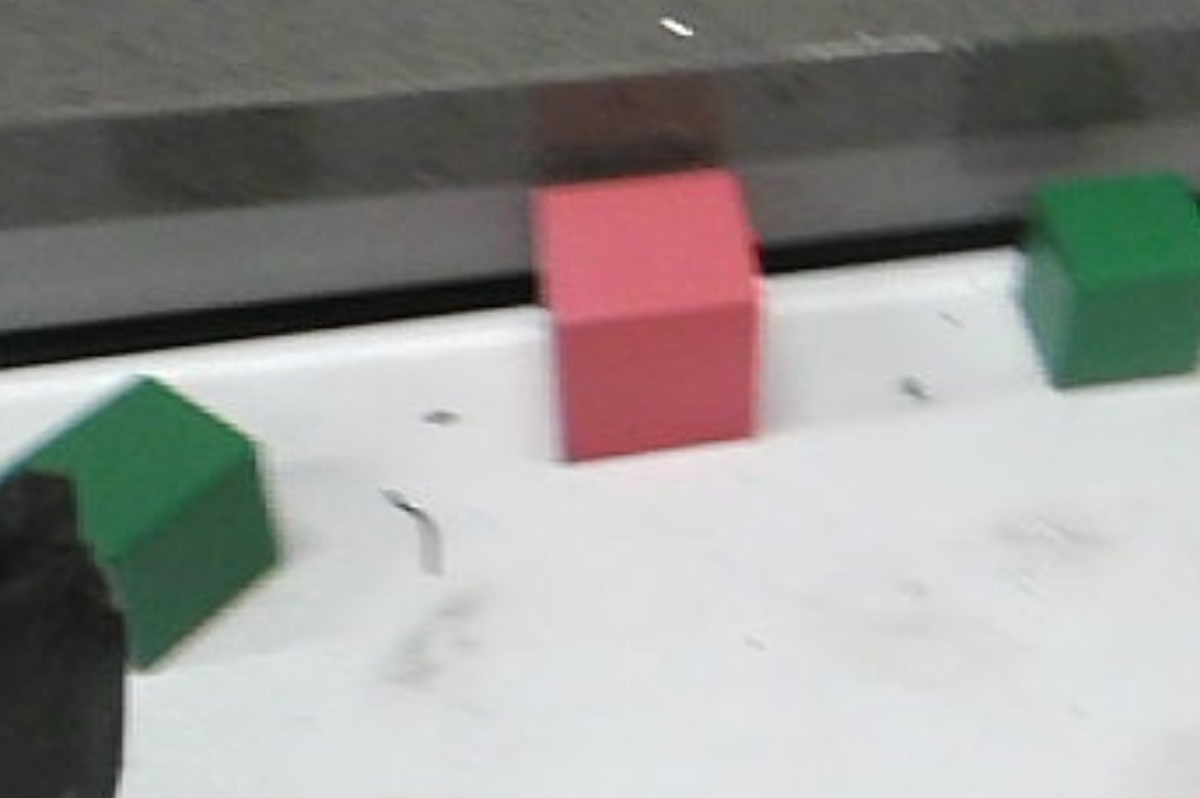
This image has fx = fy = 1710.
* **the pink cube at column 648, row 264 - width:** 6 cm
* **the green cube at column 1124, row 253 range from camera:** 51 cm
